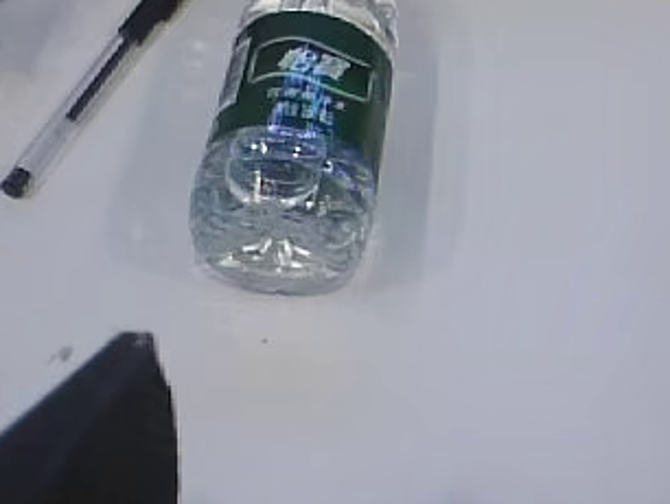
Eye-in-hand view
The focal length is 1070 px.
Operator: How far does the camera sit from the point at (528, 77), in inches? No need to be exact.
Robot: It's 17 inches away.
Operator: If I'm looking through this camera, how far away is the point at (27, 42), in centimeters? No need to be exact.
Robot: The camera is 45 centimeters from the point at (27, 42).
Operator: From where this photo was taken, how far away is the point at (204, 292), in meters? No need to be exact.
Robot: Around 0.39 meters.
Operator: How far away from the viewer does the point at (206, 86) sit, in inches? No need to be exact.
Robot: Its depth is about 17 inches.
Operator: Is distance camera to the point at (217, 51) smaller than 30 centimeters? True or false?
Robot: False.
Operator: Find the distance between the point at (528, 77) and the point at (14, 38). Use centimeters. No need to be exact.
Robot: About 21 centimeters.
